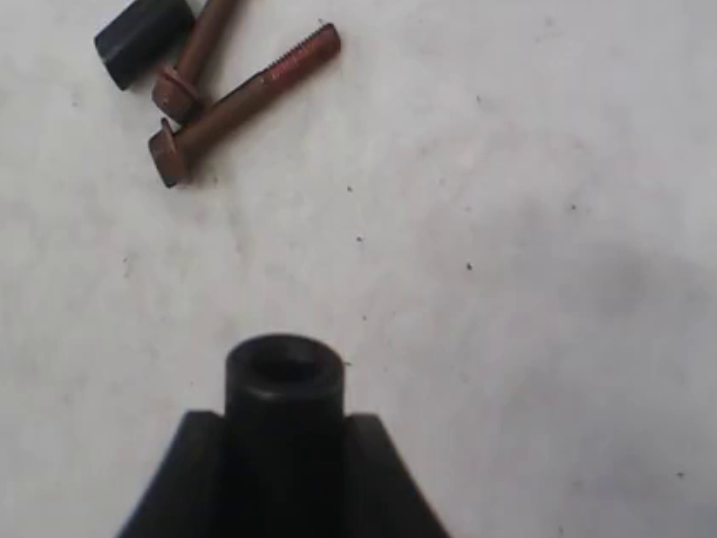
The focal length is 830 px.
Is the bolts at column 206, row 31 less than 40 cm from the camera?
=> Yep.
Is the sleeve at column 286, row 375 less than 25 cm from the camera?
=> Yep.
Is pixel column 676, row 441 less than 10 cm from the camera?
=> Nope.
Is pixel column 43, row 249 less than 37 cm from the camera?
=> Yep.
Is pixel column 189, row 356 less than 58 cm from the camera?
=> Yep.
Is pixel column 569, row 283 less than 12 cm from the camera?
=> Nope.
